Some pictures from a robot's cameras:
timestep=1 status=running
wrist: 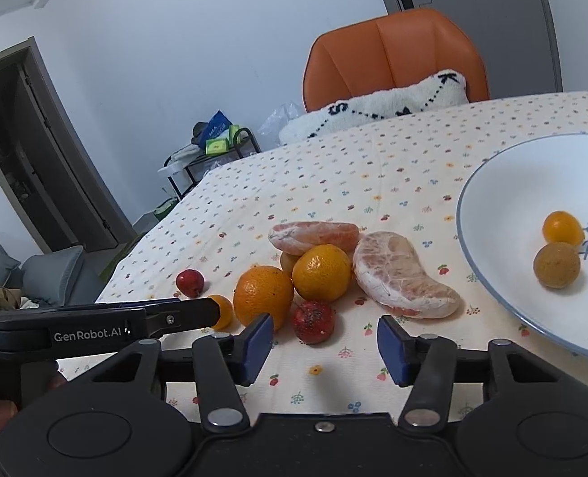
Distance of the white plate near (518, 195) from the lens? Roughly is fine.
From the viewpoint of this photo, the white plate near (518, 195) is 8 in away.
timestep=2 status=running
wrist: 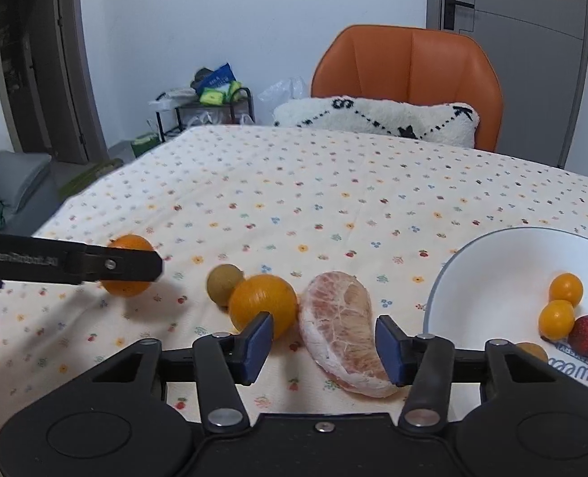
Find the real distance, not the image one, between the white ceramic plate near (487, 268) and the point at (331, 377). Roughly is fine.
The estimated distance from the point at (331, 377) to the white ceramic plate near (487, 268) is 5 in.
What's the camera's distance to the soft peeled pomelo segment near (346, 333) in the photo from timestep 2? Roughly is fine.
The camera is separated from the soft peeled pomelo segment near (346, 333) in the photo from timestep 2 by 7 in.
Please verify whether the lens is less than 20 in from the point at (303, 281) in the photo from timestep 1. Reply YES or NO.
YES
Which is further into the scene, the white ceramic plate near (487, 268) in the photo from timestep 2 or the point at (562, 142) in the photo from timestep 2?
As for the white ceramic plate near (487, 268) in the photo from timestep 2 and the point at (562, 142) in the photo from timestep 2, the farther away is the point at (562, 142) in the photo from timestep 2.
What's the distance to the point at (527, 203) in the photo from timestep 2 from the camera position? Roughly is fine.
Seen from the camera, the point at (527, 203) in the photo from timestep 2 lies at a depth of 11 in.
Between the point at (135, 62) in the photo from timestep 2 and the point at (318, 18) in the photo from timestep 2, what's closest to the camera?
Comparing the point at (135, 62) in the photo from timestep 2 and the point at (318, 18) in the photo from timestep 2, the smaller distance from the camera belongs to the point at (318, 18) in the photo from timestep 2.
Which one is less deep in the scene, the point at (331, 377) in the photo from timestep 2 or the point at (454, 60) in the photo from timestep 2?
Looking at the point at (331, 377) in the photo from timestep 2 and the point at (454, 60) in the photo from timestep 2, what sits nearer the lens is the point at (331, 377) in the photo from timestep 2.
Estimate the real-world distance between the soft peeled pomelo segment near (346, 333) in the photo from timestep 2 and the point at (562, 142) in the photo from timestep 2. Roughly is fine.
A string stretched from the soft peeled pomelo segment near (346, 333) in the photo from timestep 2 to the point at (562, 142) in the photo from timestep 2 would measure 75 in.
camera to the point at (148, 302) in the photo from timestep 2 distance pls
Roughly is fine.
Seen from the camera, the point at (148, 302) in the photo from timestep 2 lies at a depth of 9 in.
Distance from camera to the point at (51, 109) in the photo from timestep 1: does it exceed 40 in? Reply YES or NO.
YES
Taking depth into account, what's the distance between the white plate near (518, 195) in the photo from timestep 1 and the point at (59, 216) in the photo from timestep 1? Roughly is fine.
As the crow flies, the white plate near (518, 195) in the photo from timestep 1 to the point at (59, 216) in the photo from timestep 1 is 144 in.
